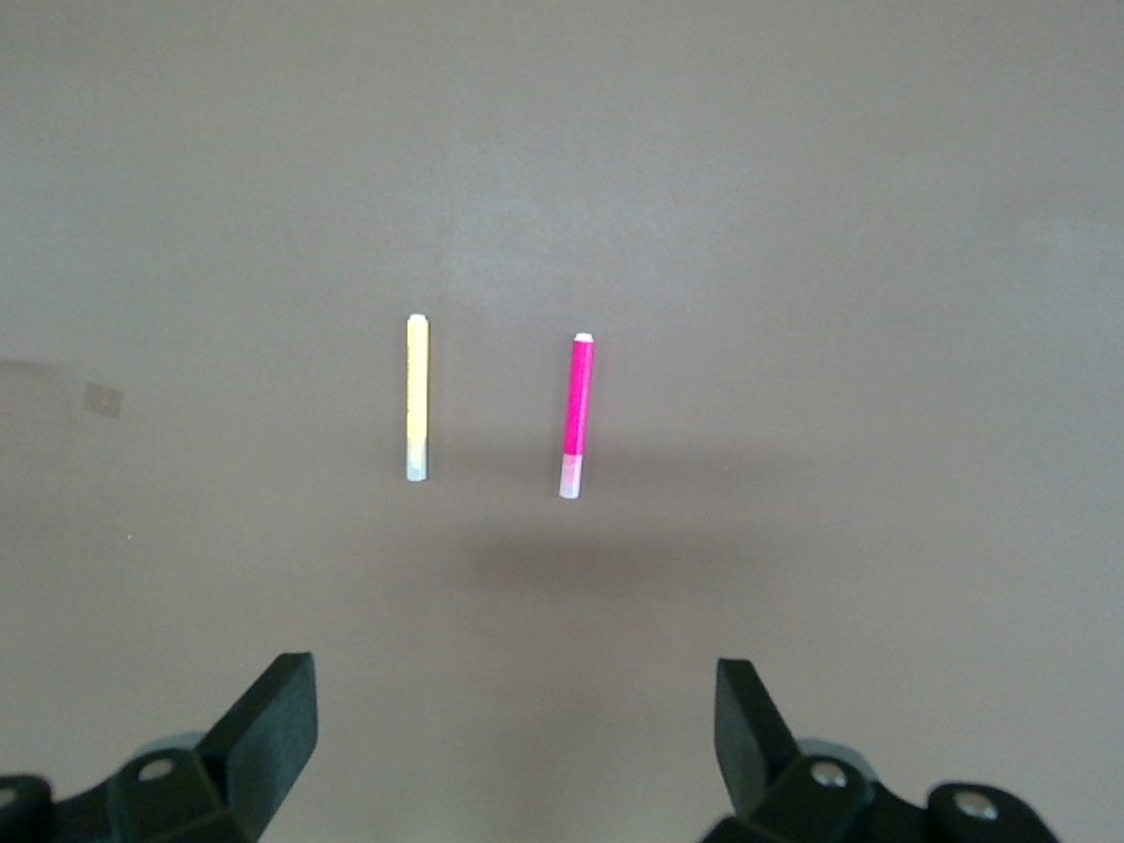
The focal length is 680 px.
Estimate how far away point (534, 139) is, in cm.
52.2
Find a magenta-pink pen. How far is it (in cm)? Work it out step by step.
Pixel: (583, 343)
Edges: (570, 498), (584, 333)
Size in pixels = sqrt((584 - 570)^2 + (498 - 333)^2) = 166 px
Real size ≈ 13.4 cm
Depth = focal length * real size / size in pixels = 680 * 13.4 / 166 = 54.9 cm
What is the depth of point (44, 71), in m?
0.52
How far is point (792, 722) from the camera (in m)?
0.59
